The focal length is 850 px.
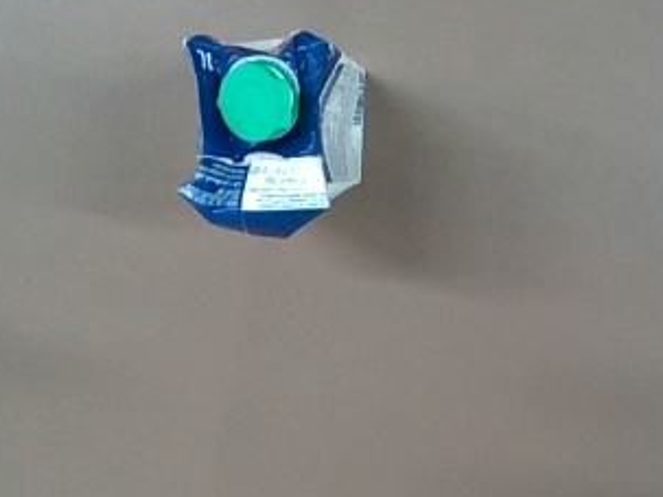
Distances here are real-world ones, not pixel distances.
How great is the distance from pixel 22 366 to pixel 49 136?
157 mm

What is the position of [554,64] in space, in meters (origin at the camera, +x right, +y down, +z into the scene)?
(0.136, -0.111, 0.520)

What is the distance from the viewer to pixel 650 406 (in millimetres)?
544

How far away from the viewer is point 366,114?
0.54m

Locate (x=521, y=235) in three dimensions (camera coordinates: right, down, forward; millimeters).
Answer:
(121, -8, 537)

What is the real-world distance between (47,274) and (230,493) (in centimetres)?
19.4

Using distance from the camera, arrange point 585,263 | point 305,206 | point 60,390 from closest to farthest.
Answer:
point 305,206 < point 585,263 < point 60,390

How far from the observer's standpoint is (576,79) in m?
0.52

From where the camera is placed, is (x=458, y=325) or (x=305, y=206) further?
(x=458, y=325)

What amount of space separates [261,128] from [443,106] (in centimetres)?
21.4

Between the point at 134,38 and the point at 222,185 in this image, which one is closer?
the point at 222,185

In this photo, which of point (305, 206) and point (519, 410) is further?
point (519, 410)

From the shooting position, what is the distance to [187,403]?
1.894ft

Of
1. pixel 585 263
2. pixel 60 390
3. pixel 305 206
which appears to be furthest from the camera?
pixel 60 390

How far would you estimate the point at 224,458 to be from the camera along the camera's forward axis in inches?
22.85

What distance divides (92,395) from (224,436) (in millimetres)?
94

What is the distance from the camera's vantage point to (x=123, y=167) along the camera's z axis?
0.56 metres

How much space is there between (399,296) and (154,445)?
20.0 cm

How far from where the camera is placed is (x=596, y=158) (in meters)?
0.53

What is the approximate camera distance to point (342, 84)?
16.88 inches

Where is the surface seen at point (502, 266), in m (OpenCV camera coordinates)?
(0.110, 0.012, 0.541)

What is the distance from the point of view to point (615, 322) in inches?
21.21

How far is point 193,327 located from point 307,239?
0.10 metres
